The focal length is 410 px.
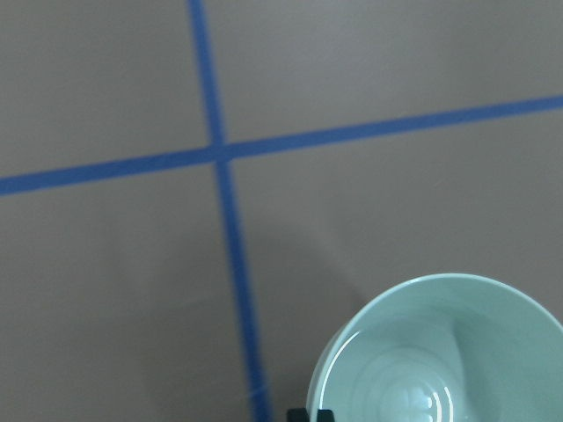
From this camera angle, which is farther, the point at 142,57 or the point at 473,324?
the point at 142,57

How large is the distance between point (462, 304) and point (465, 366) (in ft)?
0.14

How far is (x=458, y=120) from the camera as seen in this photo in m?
0.28

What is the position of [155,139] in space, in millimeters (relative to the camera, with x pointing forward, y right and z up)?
(244, -76, 44)

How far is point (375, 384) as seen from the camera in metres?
0.22

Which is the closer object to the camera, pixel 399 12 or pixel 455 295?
pixel 455 295

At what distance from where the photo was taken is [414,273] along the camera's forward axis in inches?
10.15

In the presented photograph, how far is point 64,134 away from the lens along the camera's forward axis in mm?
236

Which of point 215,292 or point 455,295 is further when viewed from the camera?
point 215,292

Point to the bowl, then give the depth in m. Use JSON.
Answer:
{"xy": [440, 352], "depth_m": 0.222}

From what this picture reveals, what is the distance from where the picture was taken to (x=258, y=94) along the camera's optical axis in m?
0.26

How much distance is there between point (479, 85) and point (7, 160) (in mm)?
308

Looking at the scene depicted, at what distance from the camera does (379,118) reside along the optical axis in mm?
272

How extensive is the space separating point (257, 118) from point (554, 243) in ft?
0.72

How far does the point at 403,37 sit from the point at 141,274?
0.23m

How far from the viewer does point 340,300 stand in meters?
0.25

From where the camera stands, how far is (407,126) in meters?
0.28

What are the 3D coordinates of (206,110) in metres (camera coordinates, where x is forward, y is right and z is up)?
(0.253, -0.047, 0.064)

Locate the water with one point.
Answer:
[422, 396]
